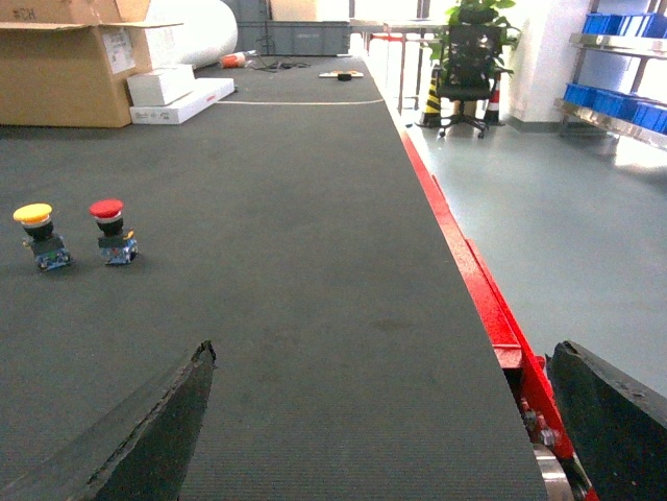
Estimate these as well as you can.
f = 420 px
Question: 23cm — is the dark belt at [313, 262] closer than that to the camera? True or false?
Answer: false

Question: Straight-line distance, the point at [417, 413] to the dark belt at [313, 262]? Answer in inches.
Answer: 10.2in

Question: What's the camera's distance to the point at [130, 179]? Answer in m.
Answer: 0.818m

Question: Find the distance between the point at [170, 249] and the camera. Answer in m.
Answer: 0.573m

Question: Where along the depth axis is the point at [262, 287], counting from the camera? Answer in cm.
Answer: 49.9cm

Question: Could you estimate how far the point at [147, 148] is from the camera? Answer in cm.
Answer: 98.9cm

